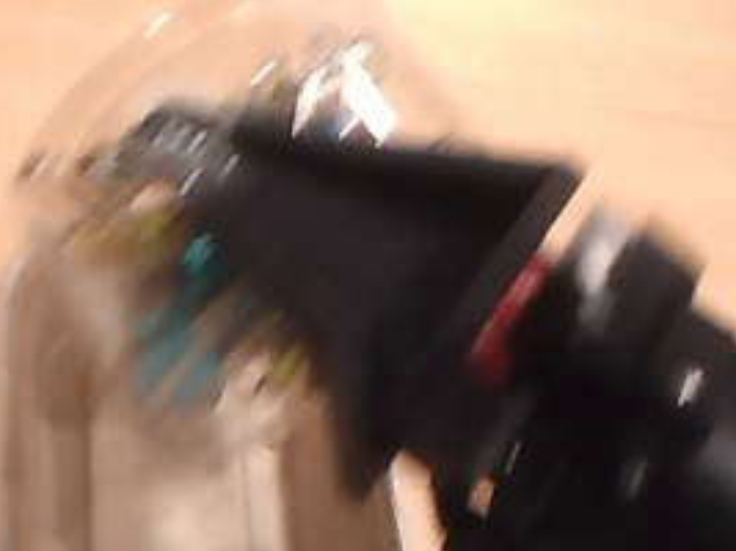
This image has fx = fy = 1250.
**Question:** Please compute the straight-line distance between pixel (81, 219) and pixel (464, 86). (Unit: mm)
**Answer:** 264 mm

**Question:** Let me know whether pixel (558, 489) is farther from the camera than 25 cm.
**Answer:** no

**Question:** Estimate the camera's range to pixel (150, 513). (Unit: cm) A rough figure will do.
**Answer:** 38 cm

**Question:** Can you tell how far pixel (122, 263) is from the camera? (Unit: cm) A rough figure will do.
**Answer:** 25 cm

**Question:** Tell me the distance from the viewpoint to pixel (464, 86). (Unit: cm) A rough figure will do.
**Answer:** 49 cm

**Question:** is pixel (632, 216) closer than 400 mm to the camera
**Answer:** no

